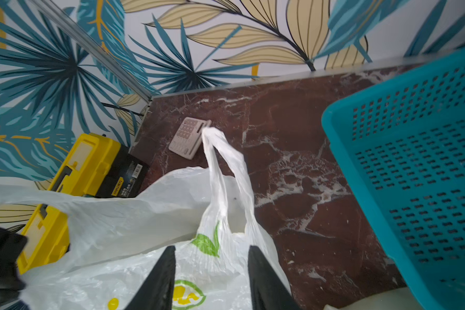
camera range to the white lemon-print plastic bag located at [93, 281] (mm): 195
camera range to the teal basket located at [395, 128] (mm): 307
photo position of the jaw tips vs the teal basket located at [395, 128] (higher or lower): lower
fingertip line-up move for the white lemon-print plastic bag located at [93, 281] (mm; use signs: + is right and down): -131, +117
